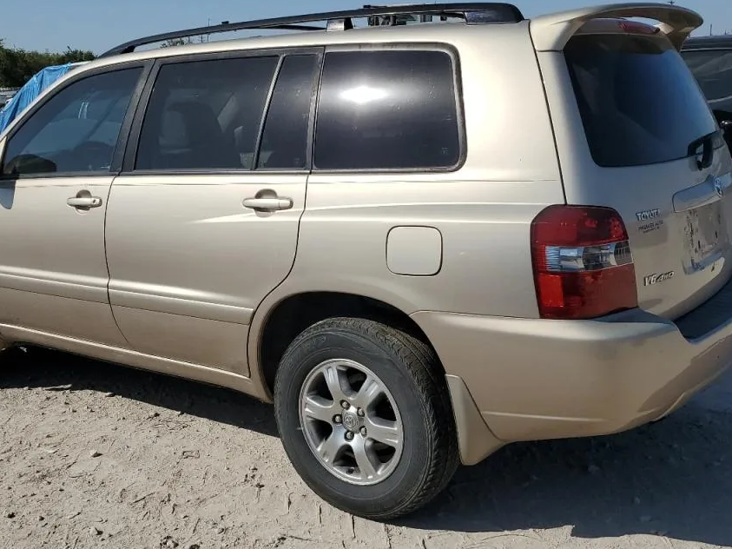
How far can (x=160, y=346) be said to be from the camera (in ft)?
13.1

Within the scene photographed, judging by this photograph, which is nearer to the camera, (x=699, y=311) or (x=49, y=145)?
(x=699, y=311)

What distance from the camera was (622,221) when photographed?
9.66 feet

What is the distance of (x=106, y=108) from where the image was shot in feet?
14.2

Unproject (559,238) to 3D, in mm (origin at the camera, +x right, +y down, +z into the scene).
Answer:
(616, -115, 2864)

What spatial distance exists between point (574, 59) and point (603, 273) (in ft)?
2.56

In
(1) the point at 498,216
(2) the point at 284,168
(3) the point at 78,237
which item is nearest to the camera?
(1) the point at 498,216

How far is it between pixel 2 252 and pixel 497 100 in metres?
2.78

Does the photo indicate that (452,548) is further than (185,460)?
No

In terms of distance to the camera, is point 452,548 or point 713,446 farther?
point 713,446

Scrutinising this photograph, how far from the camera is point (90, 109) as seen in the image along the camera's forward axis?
4376 mm

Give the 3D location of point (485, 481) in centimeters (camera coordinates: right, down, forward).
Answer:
(50, 86, 373)

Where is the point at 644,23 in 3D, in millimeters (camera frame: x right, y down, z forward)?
(1083, -974, 3513)

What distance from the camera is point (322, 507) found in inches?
140

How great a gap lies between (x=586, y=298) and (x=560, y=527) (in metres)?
1.00

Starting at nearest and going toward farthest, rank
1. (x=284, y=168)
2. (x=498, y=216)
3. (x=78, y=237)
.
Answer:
(x=498, y=216) → (x=284, y=168) → (x=78, y=237)

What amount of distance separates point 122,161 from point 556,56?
6.75 ft

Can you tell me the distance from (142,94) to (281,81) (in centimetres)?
85

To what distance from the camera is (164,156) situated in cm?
398

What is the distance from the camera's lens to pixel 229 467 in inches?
155

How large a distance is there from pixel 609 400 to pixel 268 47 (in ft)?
6.51

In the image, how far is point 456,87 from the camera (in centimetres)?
318

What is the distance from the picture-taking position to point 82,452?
4.14 meters
